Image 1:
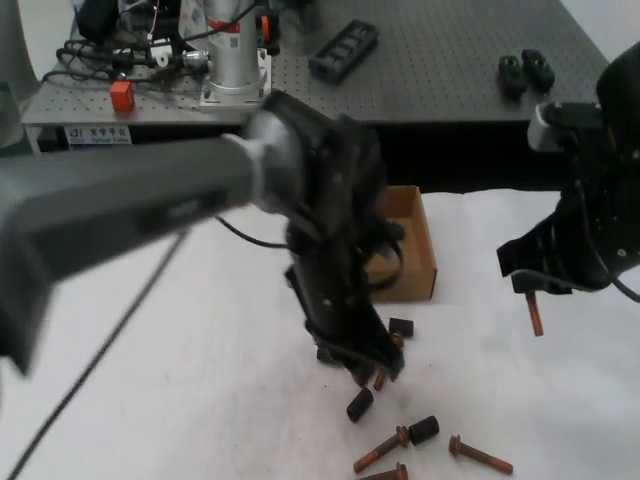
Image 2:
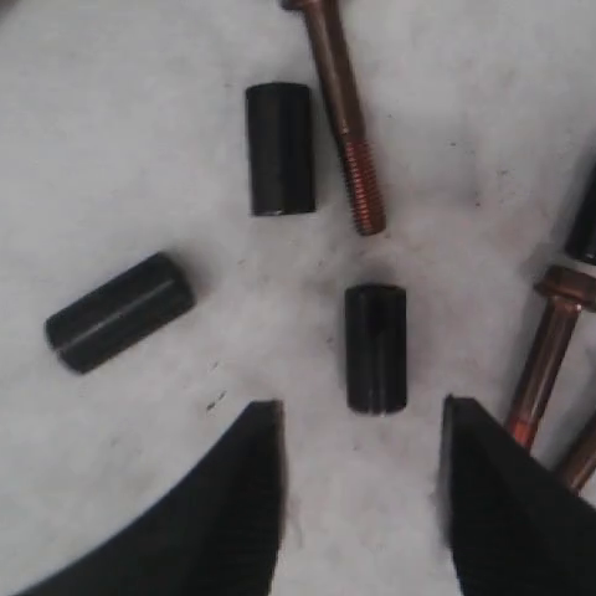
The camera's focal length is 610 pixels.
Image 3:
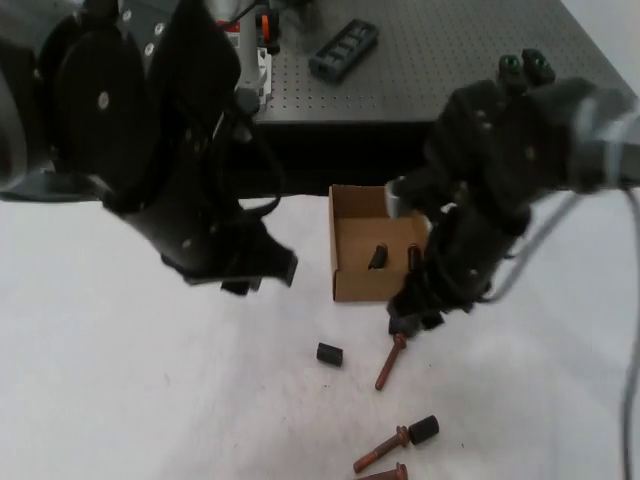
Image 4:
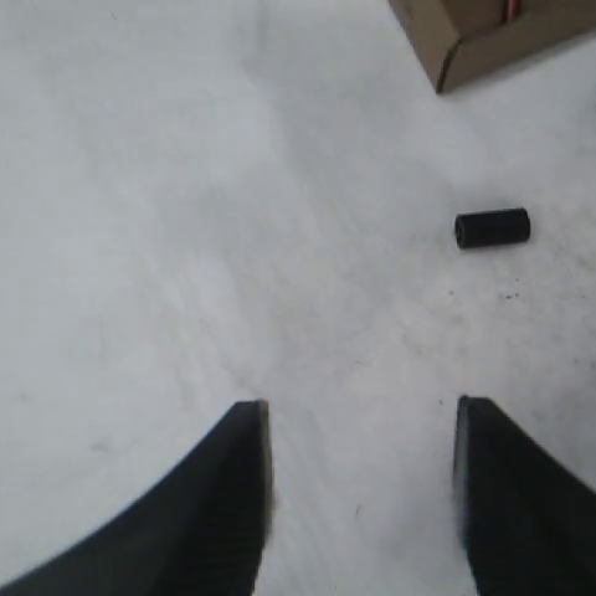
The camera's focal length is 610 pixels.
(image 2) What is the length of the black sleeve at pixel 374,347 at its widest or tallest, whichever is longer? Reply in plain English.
Estimated 37 mm.
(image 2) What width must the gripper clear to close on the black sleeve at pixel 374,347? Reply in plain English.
Close to 17 mm.
